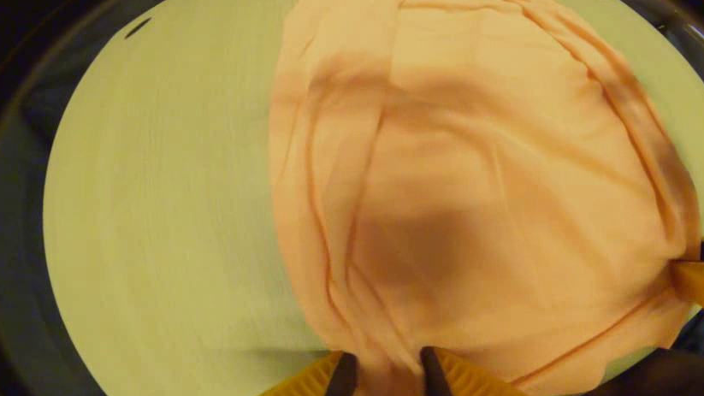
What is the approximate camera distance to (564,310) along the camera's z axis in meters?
0.11

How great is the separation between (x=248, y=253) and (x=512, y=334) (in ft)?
0.52

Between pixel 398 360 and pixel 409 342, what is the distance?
0.044 feet

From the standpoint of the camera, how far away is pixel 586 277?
0.377 feet

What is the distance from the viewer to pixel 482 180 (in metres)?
0.13

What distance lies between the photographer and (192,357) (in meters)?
0.14

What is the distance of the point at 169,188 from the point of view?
156 mm

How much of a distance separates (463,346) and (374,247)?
8.0 cm

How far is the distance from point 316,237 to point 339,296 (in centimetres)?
3.6

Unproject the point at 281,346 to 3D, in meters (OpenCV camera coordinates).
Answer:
(-0.044, 0.094, 0.132)

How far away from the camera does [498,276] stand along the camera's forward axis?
0.408 feet

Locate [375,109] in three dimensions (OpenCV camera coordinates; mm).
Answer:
(12, -55, 143)

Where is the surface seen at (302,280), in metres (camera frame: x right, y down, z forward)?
(-0.026, 0.047, 0.134)

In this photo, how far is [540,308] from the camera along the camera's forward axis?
117 millimetres

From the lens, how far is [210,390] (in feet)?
0.44

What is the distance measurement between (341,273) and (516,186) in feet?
0.35

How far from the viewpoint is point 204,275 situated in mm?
144

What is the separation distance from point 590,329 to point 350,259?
0.17 meters
